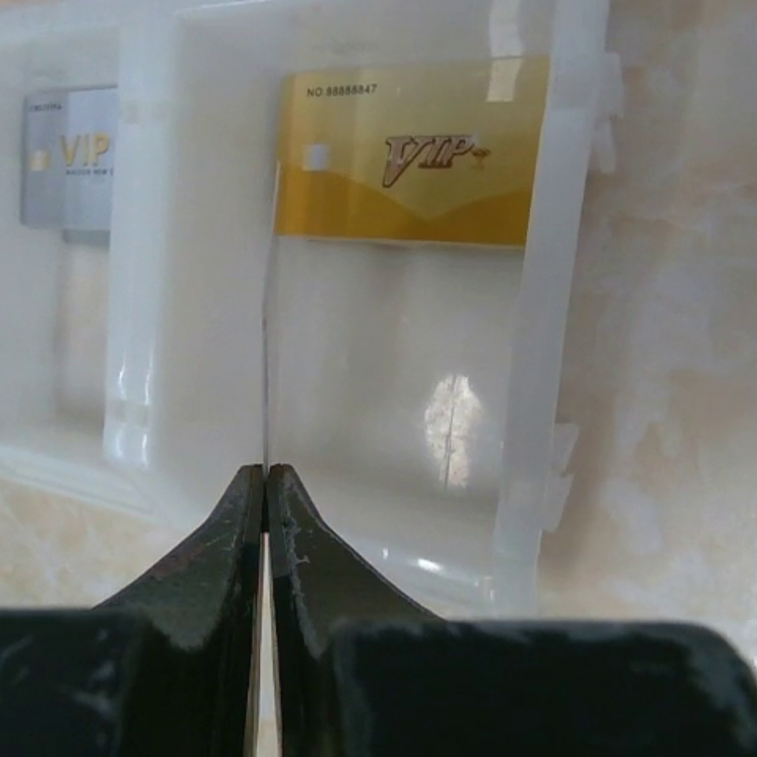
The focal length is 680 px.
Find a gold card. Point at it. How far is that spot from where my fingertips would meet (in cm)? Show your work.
Where the fingertips would meet: at (267, 477), depth: about 14.9 cm
Gold card: at (409, 137), depth: about 21.5 cm
Ahead = object depth - fingertip depth = 21.5 - 14.9 = 6.6 cm
Right of the fingertips: about 4.3 cm
Down from the fingertips: about -9.8 cm
Straight-line distance = sqrt(ahead^2 + right^2 + down^2) = sqrt(6.6^2 + 4.3^2 + (-9.8)^2) = 12.6 cm
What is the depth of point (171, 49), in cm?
19.2
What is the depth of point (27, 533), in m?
0.355
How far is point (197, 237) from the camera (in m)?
0.212
